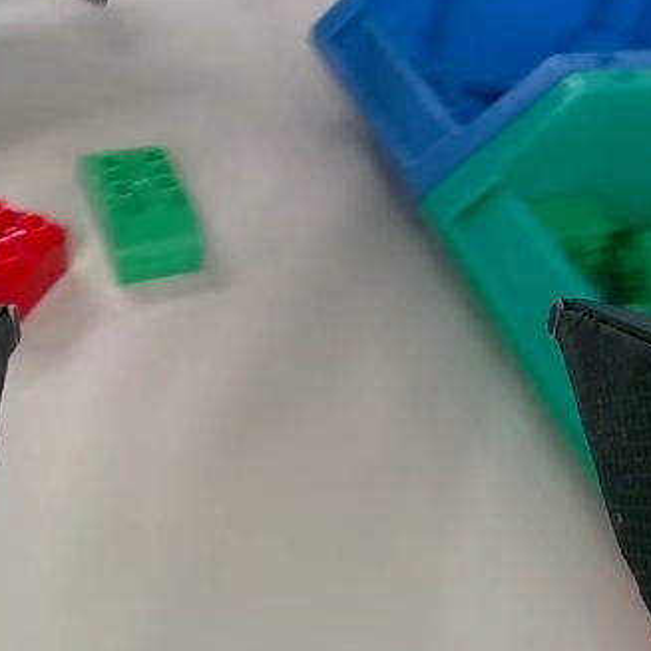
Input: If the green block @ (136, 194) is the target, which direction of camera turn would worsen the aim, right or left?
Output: Right.
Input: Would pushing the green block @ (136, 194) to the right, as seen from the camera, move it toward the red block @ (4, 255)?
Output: No.
